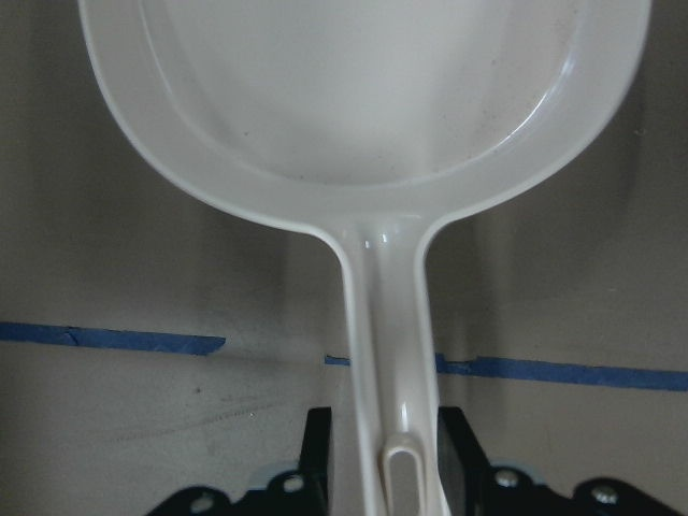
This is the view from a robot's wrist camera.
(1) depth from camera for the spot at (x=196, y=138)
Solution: Looks like 229 mm.
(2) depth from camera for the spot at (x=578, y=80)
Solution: Looks like 205 mm.
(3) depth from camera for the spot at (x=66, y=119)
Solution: Looks like 246 mm.
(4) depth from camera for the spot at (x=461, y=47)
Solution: Looks like 229 mm.
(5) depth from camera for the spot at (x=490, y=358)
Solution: Looks like 247 mm.
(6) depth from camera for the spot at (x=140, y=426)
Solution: Looks like 263 mm.
